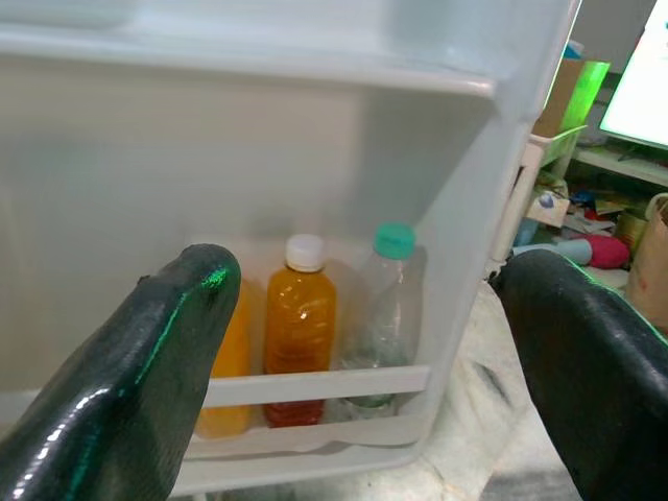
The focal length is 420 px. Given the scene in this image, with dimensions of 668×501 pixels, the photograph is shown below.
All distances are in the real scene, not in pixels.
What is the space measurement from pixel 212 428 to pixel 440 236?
246 mm

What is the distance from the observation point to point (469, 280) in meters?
0.303

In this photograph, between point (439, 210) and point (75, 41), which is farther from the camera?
point (439, 210)

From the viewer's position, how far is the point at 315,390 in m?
0.332

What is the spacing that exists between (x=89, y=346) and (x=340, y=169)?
0.263m

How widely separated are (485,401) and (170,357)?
0.929 m

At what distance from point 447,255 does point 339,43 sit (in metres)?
0.168

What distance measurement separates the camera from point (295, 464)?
1.218 feet

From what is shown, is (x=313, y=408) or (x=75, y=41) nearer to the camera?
(x=75, y=41)

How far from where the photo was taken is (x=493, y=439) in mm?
804

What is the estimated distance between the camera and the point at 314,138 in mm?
294

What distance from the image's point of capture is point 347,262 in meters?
0.351

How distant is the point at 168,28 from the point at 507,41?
191mm

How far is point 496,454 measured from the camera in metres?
0.782

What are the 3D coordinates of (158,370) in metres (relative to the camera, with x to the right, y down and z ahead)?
(-0.026, 0.018, 0.062)

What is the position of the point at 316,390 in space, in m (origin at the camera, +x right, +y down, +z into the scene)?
(-0.014, 0.114, 0.333)

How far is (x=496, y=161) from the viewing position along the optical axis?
0.852ft

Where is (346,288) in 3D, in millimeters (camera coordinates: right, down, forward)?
(10, 36, 361)

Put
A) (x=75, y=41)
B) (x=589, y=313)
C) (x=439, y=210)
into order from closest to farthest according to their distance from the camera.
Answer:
(x=589, y=313)
(x=75, y=41)
(x=439, y=210)

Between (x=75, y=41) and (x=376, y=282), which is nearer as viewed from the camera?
(x=75, y=41)

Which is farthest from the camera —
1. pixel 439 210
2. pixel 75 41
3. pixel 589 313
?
pixel 439 210

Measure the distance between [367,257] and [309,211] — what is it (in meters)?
0.064

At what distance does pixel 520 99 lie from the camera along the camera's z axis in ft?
0.771
